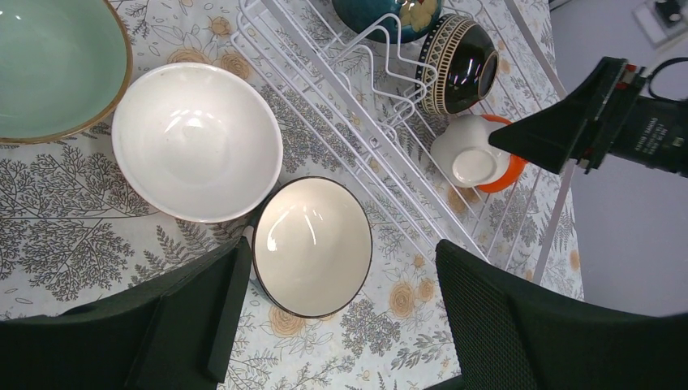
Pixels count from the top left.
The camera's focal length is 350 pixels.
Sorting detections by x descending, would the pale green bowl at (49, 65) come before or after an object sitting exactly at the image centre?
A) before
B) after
B) after

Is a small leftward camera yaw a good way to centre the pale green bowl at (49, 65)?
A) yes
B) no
A) yes

